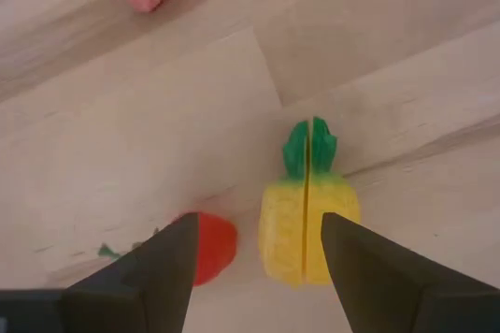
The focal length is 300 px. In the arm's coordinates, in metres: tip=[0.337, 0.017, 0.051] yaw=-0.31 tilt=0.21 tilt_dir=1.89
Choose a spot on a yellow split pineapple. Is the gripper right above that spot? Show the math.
Yellow split pineapple: at (311, 193)
Spot straight below the gripper: (266, 193)
Error right in the picture ~ 0.019 m
Error up in the picture ~ 0.003 m
Picture right, in the arm's axes = (cos(yaw), sin(yaw)) = (cos(-0.31), sin(-0.31)) = (0.952, -0.305)
Picture up, in the arm's axes = (-sin(yaw), cos(yaw)) = (0.305, 0.952)
Move = error right * picture right + error up * picture up = 0.019 * (0.952, -0.305) + 0.003 * (0.305, 0.952) = (0.019, -0.003) m
Goal = tip + move = (0.337, 0.017) + (0.019, -0.003) = (0.356, 0.014) m
Distance to move = sqrt(0.019**2 + (-0.003)**2) = 0.019 m
Lined up (within 0.02 m)? 0.019 < 0.02, so yes
